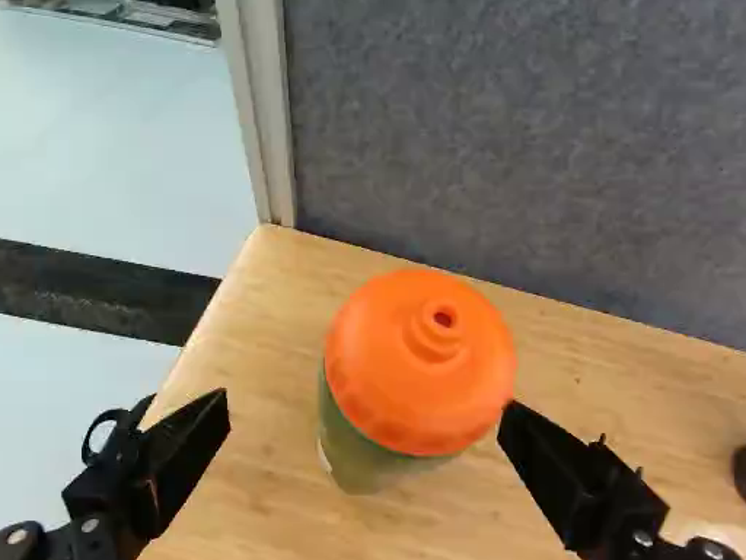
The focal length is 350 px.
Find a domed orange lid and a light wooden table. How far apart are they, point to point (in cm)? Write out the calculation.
Domed orange lid: at (420, 359), depth ≈ 11.2 cm
Light wooden table: at (279, 544), depth ≈ 26.0 cm
Difference across the image ≈ 17.4 cm
Depth difference = 26.0 - 11.2 = 14.8 cm
Straight-line distance = √(difference across the image² + depth difference²) = √(17.4² + 14.8²) = 22.8 cm
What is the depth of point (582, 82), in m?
0.245
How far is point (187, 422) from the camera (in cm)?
14.7
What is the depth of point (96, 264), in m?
1.161
